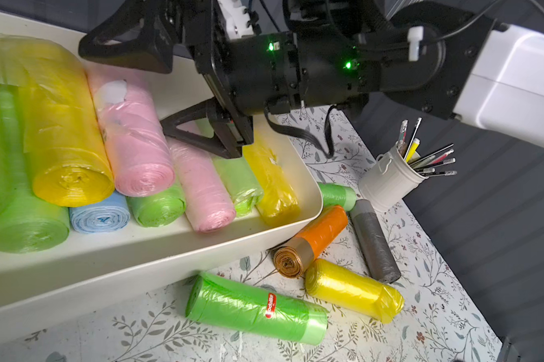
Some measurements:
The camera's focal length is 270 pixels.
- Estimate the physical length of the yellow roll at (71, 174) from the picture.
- The estimate for the length of the yellow roll at (71, 174) is 13.5cm.
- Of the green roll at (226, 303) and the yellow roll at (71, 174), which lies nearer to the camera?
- Comparing the green roll at (226, 303) with the yellow roll at (71, 174), the nearer to the camera is the yellow roll.
